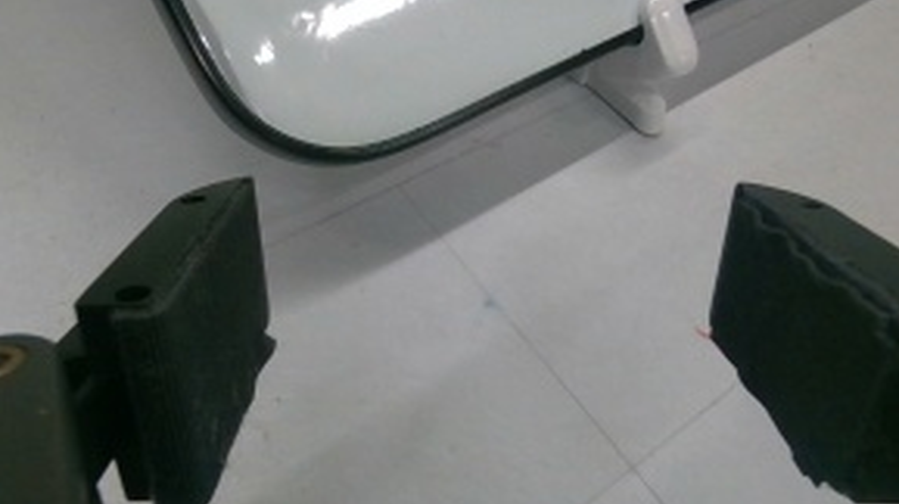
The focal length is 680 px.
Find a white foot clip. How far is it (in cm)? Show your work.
Pixel: (626, 79)
Opposite edges: (615, 108), (689, 27)
Apparent size = √((689 - 615)² + (108 - 27)²) = 110 px
True size ≈ 3.1 cm
Depth = focal length × true size / apparent size = 680 × 3.1 / 110 = 19.2 cm
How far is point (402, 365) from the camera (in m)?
0.15
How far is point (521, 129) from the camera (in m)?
0.20
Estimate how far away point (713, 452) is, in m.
0.15
